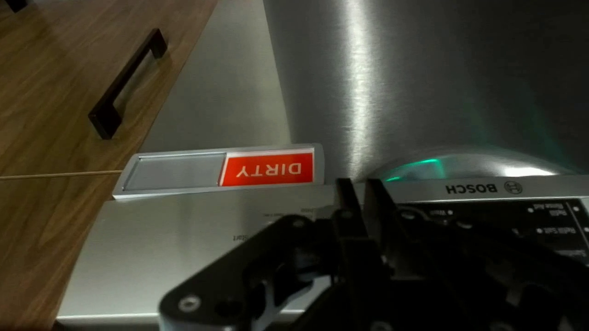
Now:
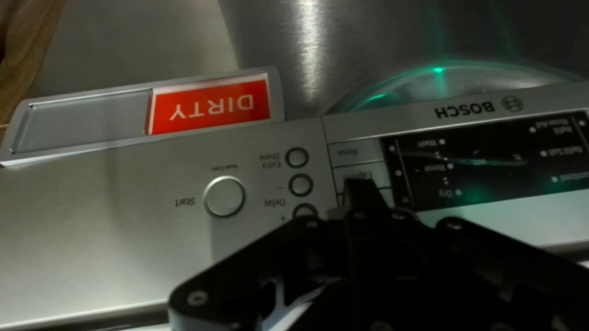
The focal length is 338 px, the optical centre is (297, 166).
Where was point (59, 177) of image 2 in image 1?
[151, 210]
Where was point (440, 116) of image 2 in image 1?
[449, 191]
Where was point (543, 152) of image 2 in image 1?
[539, 230]
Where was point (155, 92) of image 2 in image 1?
[228, 155]
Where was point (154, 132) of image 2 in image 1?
[224, 184]
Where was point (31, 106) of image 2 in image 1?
[140, 158]
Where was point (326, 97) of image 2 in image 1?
[358, 170]
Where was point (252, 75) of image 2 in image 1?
[302, 148]
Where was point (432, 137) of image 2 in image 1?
[442, 208]
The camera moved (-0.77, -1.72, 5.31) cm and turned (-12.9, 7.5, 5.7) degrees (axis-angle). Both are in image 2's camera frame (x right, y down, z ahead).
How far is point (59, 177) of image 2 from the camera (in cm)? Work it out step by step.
Same point in image 1: (151, 210)
Lens distortion: small
With the camera's turn undone = (151, 210) rotated by (12.9, -7.5, -5.7) degrees = (98, 151)
Shift in x = 98 - 59 = 39 px
Pixels from centre = 98 - 297 = -199 px
Depth = (focal length · move right - pixels from centre · move ahead) / shift = (338 · (-0.77) - (-199) · 5.31) / 39 = (-260.26 - (-1056.69)) / 39 = 796.43 / 39 = 20.4 cm
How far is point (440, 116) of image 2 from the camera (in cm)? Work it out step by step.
Same point in image 1: (449, 191)
Lens distortion: small
With the camera's turn undone = (449, 191) rotated by (12.9, -7.5, -5.7) degrees = (398, 102)
Shift in x = 398 - 440 = -42 px
Pixels from centre = 398 - 297 = 101 px
Depth = (focal length · move right - pixels from centre · move ahead) / shift = (338 · (-0.77) - 101 · 5.31) / (-42) = (-260.26 - 536.31) / (-42) = -796.57 / (-42) = 19.0 cm
